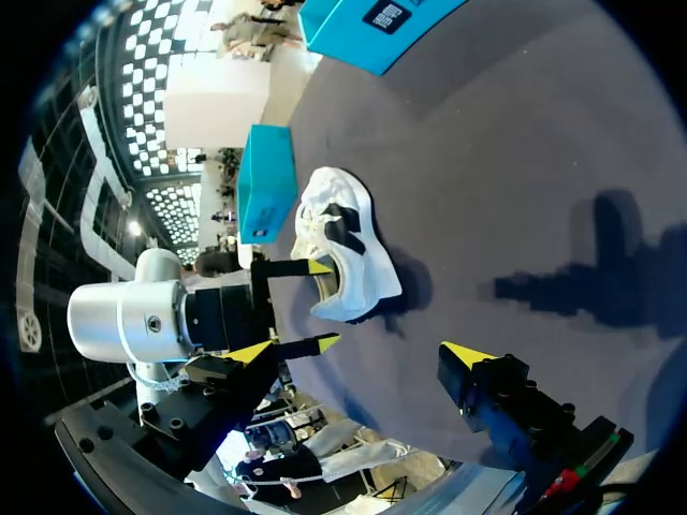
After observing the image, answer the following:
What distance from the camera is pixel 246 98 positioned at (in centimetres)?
389.3

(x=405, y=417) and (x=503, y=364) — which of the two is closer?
(x=503, y=364)

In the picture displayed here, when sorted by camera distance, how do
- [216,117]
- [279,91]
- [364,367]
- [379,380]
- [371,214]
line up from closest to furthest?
[371,214]
[379,380]
[364,367]
[279,91]
[216,117]

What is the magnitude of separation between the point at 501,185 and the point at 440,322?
180 millimetres

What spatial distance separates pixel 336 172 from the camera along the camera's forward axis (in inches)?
14.22

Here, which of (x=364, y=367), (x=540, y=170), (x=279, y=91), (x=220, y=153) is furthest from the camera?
(x=220, y=153)

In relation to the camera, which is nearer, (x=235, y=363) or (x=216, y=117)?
(x=235, y=363)

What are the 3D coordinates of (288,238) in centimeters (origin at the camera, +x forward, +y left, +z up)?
(72.0, 23.3, 8.3)

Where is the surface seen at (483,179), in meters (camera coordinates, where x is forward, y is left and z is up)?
(0.200, -0.132, 0.089)

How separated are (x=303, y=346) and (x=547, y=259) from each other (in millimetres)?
294

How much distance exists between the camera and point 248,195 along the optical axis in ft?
2.92

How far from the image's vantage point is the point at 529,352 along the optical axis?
170 mm

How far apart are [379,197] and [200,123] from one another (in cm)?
625.4

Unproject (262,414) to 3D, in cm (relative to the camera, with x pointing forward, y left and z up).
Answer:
(390.6, 216.0, -339.2)

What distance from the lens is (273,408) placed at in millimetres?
4162

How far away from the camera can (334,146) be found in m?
0.43

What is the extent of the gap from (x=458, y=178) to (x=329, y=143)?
1.096 feet

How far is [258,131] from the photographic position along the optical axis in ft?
1.97

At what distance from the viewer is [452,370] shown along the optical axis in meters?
0.09

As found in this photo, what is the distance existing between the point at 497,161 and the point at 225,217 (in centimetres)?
795.2

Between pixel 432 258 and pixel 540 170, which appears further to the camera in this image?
pixel 432 258

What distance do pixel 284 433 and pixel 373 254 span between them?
381.0 centimetres

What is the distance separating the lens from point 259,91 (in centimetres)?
395.5
